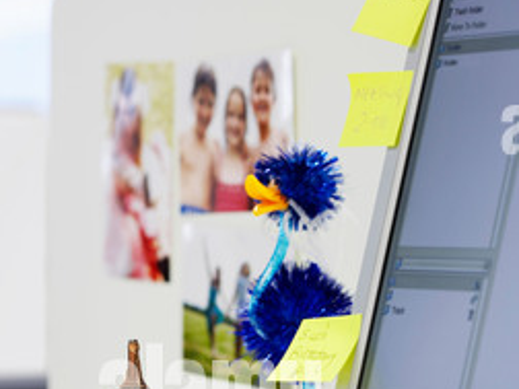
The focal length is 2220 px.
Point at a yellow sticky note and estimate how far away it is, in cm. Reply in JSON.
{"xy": [320, 350], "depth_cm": 153.5}
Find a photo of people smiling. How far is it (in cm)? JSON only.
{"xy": [231, 126], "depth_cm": 185.9}
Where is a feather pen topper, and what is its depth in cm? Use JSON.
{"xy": [297, 291], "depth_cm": 157.3}
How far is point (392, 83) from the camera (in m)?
1.518
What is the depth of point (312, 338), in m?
1.550
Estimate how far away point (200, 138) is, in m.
1.900
